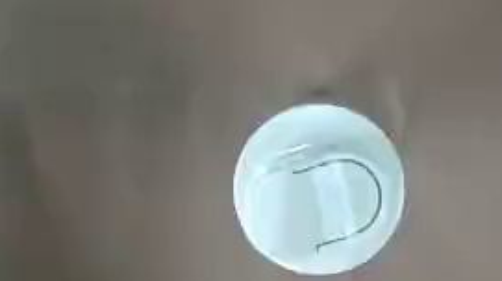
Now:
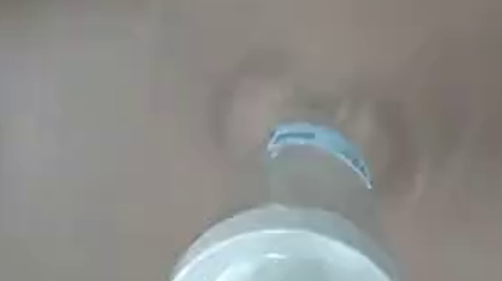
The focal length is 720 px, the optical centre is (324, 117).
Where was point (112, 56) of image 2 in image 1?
[247, 56]
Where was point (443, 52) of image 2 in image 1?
out of view
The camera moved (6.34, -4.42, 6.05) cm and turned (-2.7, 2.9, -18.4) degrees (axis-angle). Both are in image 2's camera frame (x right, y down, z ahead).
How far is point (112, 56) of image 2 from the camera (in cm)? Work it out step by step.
Same point in image 1: (247, 56)
Lens distortion: small
Without the rotation = (247, 56) rotated by (2.7, -2.9, 18.4) degrees = (239, -6)
Shift in x = 239 - 112 = 127 px
Pixels from centre = 239 - 324 = -85 px
Depth = (focal length * move right - pixels from centre * move ahead) / shift = (720 * 6.34 - (-85) * 6.05) / 127 = (4564.8 - (-514.25)) / 127 = 5079.05 / 127 = 40.0 cm
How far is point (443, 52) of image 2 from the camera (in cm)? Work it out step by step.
Same point in image 1: out of view, so can't triangulate
Estimated depth: about 40.1 cm
